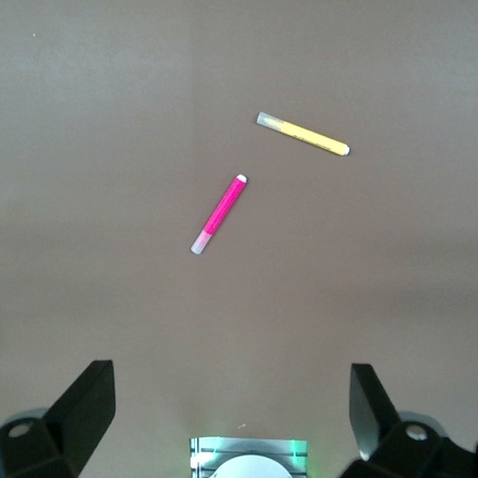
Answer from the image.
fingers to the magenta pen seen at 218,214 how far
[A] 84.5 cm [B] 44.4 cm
B
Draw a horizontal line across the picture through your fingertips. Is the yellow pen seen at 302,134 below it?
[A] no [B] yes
A
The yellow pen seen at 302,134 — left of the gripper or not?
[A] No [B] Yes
A
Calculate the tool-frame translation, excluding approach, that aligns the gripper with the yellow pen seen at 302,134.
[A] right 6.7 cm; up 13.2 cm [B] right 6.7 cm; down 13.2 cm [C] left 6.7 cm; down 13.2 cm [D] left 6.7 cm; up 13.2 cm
A
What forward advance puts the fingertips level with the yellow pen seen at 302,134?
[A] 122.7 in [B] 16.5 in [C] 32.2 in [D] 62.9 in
B
